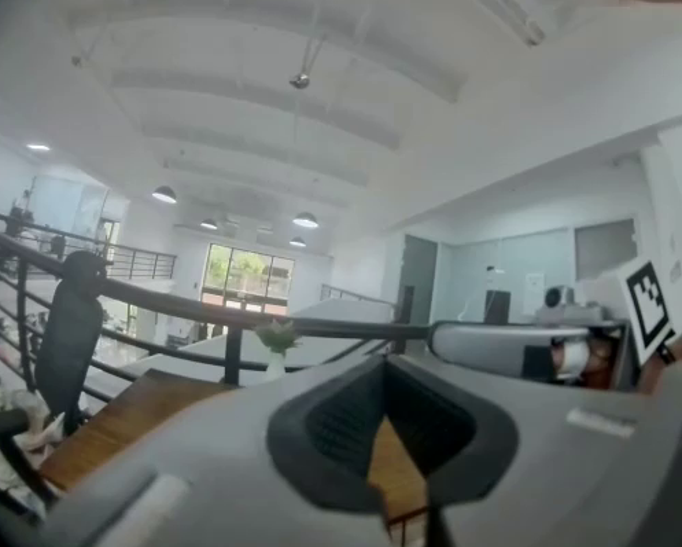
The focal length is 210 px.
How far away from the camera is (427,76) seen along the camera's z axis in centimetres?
171.3

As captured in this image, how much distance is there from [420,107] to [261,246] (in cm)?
632.5

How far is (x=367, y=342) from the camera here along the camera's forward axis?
271.8cm

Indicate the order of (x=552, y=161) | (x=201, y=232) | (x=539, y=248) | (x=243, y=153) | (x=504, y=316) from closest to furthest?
(x=552, y=161), (x=504, y=316), (x=539, y=248), (x=243, y=153), (x=201, y=232)

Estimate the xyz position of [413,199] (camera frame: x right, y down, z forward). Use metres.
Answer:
(0.990, -1.016, 2.616)

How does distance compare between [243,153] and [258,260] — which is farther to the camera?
[258,260]

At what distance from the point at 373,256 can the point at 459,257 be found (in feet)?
6.283

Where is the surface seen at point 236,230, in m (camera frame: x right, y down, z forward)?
(-3.616, -1.418, 6.823)

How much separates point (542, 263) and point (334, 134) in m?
4.339

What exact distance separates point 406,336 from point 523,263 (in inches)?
122.52

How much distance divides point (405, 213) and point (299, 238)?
16.353ft

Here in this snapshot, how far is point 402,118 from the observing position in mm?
2757

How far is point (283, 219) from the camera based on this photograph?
7064mm

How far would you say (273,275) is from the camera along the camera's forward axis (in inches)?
291.06

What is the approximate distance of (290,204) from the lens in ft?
20.969

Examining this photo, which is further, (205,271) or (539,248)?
(205,271)

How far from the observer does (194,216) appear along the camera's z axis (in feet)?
22.116

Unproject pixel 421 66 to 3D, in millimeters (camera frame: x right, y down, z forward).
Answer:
(881, -2503, 1664)

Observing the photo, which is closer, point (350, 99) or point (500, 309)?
point (500, 309)

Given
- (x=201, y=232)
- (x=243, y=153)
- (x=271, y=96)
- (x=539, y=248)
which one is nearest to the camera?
(x=539, y=248)

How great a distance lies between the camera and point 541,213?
91.69 inches

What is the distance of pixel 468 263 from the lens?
12.550 ft

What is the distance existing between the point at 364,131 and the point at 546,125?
2.957 m
